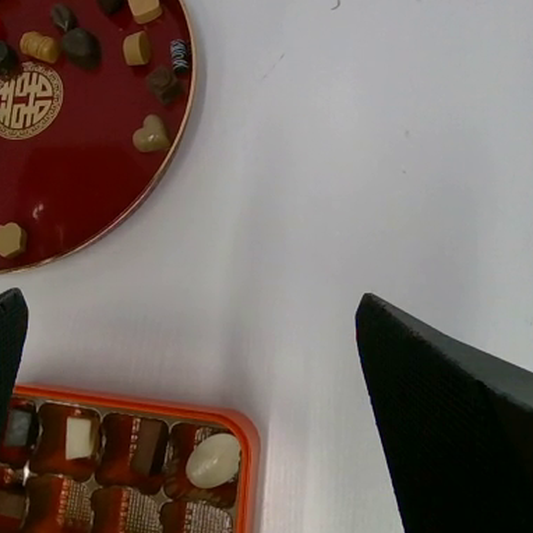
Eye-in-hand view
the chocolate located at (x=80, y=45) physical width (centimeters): 3.4
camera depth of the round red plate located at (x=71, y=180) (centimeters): 42.2
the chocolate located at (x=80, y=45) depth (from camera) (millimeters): 433
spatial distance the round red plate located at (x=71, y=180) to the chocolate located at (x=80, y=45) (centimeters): 11.0
